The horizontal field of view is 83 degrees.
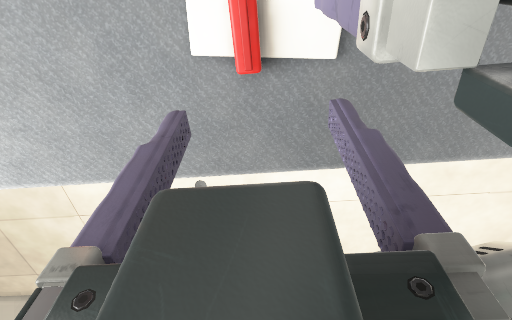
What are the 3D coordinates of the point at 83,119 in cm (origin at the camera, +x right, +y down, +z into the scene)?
(-19.1, -4.5, 31.9)

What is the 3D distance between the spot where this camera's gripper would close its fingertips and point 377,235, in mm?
95

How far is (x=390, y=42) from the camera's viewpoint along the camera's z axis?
0.05 metres

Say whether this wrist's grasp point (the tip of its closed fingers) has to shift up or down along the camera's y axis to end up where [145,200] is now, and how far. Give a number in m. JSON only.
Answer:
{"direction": "down", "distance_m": 0.039}

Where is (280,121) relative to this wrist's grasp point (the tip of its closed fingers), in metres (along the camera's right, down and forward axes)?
(0.026, -0.018, 0.152)

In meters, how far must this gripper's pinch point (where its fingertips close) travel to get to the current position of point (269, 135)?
0.16

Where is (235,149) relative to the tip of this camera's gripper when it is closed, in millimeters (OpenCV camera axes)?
(-25, 12, 173)

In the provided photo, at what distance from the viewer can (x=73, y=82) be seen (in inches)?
11.65

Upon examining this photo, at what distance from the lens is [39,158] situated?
1.143 ft

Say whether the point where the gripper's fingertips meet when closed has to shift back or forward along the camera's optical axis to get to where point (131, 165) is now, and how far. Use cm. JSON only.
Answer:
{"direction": "back", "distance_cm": 4.8}

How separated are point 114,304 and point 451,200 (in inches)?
64.27

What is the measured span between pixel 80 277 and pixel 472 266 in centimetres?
9.0

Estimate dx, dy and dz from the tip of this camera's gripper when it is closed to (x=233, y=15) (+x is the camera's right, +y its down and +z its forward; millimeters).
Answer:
(-20, -97, 75)

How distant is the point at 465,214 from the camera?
1.41m

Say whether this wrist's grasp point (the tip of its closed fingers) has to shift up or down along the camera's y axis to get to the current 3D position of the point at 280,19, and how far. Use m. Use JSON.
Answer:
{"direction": "up", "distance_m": 0.101}

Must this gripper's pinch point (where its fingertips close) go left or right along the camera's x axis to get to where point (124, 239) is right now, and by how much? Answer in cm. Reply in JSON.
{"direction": "left", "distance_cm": 4.2}

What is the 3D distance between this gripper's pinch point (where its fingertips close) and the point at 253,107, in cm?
14.6

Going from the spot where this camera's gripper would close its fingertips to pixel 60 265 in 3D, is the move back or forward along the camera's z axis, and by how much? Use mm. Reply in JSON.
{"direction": "back", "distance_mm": 91}

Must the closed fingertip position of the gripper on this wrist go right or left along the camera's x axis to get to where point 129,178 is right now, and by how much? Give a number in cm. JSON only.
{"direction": "left", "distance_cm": 5.0}

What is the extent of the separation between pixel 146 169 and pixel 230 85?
0.20 metres
